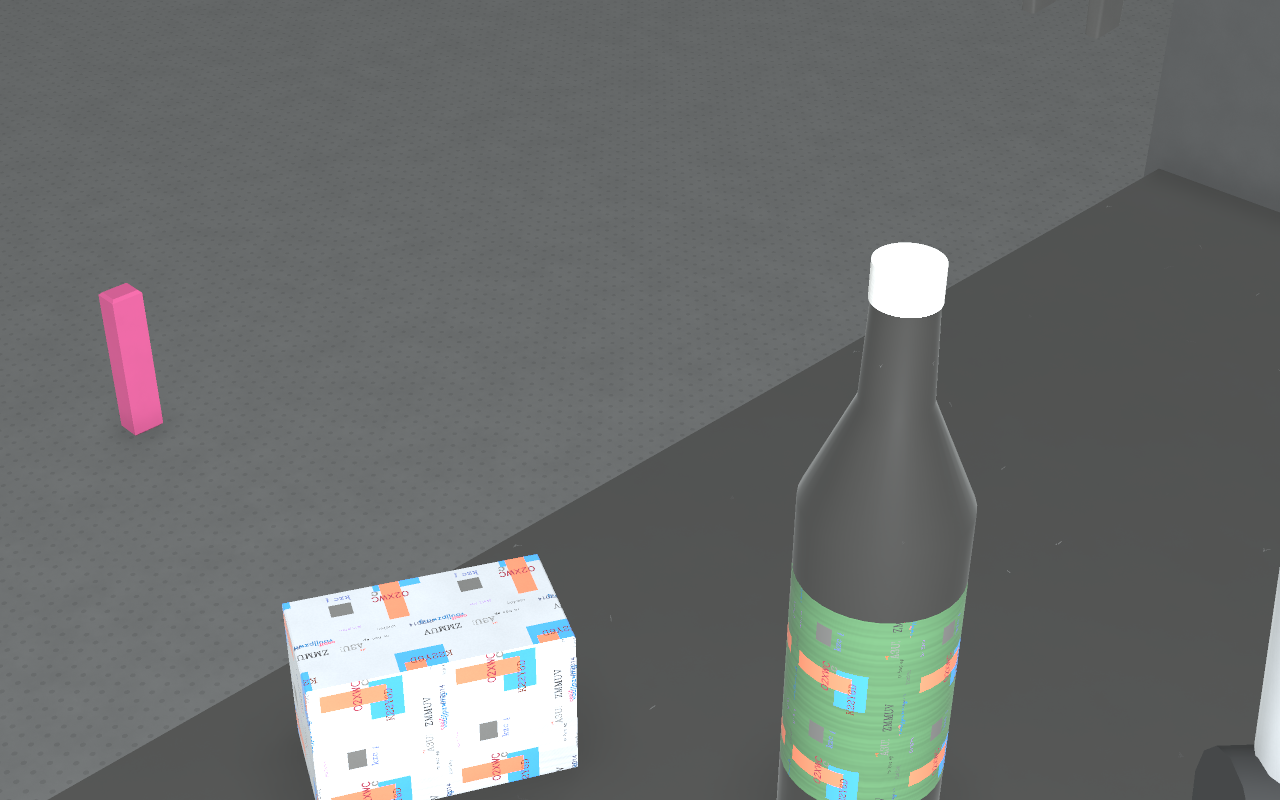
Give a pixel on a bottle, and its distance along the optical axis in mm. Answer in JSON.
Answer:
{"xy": [880, 564], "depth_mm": 754}

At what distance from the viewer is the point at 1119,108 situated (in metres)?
3.401

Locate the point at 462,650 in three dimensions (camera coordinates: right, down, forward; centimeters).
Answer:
(-8.2, 11.6, 85.4)

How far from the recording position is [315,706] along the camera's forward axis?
83.5cm

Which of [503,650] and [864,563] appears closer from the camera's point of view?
[864,563]

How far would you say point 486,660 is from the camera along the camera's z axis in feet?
2.799

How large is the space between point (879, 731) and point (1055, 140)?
8.634 ft

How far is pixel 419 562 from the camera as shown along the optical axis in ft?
7.427

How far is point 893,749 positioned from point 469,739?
203 millimetres

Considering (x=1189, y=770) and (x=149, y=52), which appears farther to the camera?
(x=149, y=52)

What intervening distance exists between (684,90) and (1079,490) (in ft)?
8.011

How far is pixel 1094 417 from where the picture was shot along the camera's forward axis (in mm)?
1172

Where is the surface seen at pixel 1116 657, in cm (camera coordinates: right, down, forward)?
(25.2, 13.6, 98.0)

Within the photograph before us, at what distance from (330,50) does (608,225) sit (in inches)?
35.82

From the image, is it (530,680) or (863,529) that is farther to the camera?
(530,680)

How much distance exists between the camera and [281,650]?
2.126 metres

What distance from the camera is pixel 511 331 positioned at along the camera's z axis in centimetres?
272.3

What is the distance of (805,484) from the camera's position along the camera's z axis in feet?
2.553
